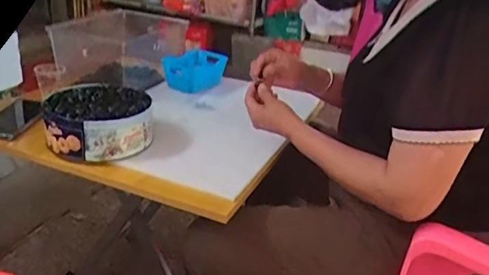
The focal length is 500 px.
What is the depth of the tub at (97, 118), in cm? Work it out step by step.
Edge pixels: (43, 122), (152, 122)
True size ≈ 20.1 cm
Size in the image = 152 - 43 = 109 px
Distance from the camera = focal length · true size / size in the image = 500 · 20.1 / 109 = 92.2 cm
